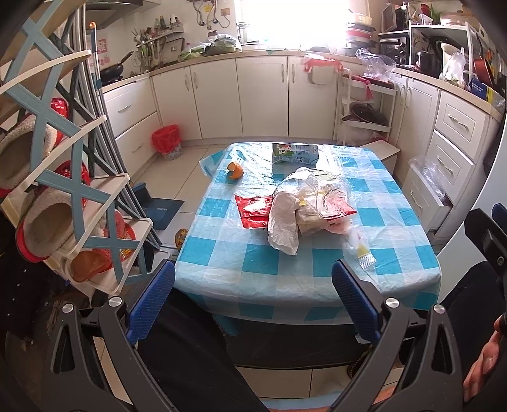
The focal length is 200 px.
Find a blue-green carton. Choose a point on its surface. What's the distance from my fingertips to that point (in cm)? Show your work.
Where the fingertips would meet: at (251, 257), depth: about 13.1 cm
Blue-green carton: at (295, 153), depth: about 48.7 cm
Forward = object depth - fingertip depth = 48.7 - 13.1 = 35.6 cm
Right of the fingertips: about 11.2 cm
Down from the fingertips: about -17.3 cm
Total distance = sqrt(forward^2 + right^2 + down^2) = sqrt(35.6^2 + 11.2^2 + (-17.3)^2) = 41.1 cm
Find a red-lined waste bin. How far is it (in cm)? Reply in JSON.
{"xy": [166, 141], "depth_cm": 139.1}
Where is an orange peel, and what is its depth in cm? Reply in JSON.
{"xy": [235, 170], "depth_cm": 46.8}
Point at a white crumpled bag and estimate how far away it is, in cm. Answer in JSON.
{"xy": [284, 222], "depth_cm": 31.3}
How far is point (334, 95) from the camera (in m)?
1.175
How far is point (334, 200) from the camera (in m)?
0.288
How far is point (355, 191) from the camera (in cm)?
42.4
